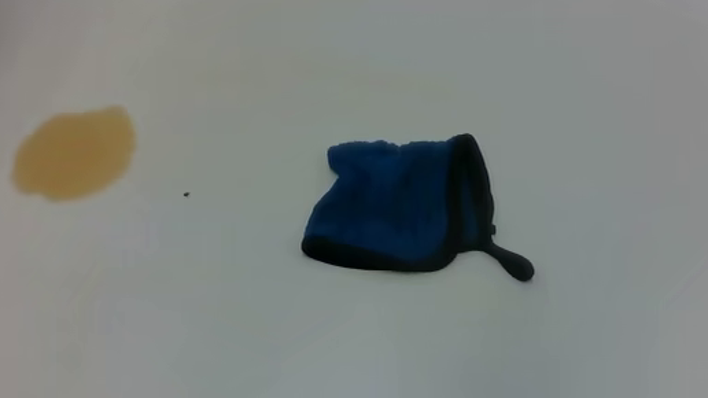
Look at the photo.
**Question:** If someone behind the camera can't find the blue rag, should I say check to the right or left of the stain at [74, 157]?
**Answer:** right

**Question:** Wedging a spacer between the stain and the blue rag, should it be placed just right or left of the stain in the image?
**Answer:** right

